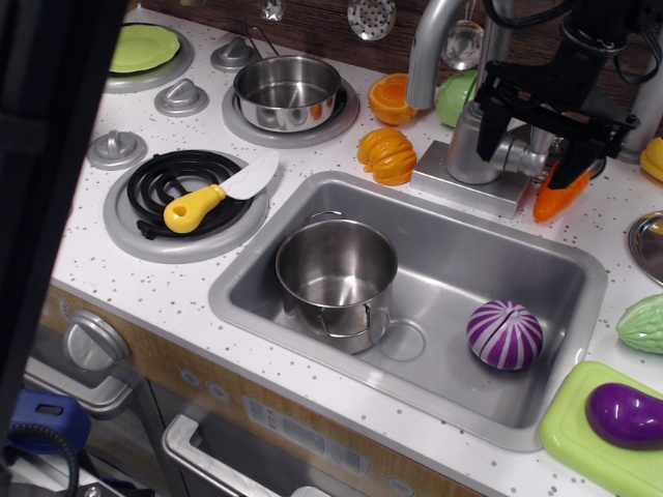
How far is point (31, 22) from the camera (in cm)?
12.6
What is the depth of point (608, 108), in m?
0.405
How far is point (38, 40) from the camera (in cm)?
12.9
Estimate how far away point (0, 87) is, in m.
0.135
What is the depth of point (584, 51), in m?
0.365
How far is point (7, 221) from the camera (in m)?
0.146
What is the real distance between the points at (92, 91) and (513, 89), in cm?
34.9
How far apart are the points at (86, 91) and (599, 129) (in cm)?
35.4
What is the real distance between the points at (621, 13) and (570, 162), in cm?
10.4
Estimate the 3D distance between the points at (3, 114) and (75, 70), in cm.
1.8
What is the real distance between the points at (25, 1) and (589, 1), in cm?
32.3
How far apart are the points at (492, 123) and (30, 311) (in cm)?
34.1
